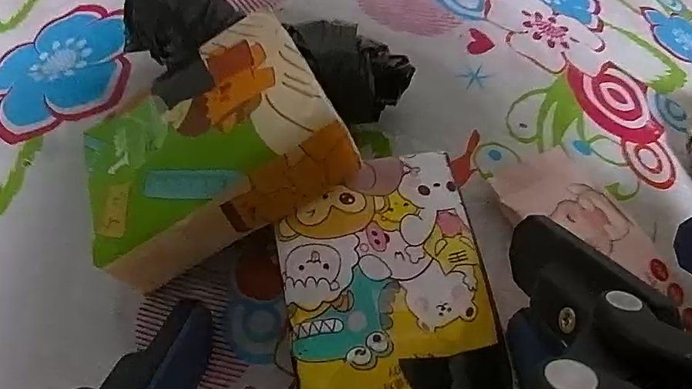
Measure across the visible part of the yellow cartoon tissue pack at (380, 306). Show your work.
Real size ≈ 4.7 cm
Opposite edges: (288, 323), (489, 287)
Size in the image = √((489 − 288)² + (323 − 287)²) = 204 px
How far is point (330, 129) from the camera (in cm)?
10.4
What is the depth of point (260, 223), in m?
0.113
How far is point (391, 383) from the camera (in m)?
0.092
